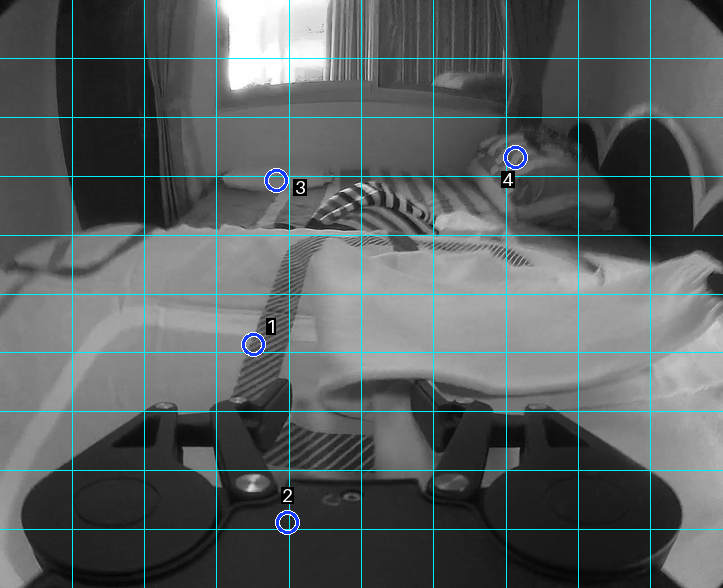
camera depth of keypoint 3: 55.9 in
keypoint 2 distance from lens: 2.0 in
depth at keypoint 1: 8.4 in
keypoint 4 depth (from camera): 47.0 in
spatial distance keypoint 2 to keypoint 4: 58.9 in
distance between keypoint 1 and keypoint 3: 54.2 in
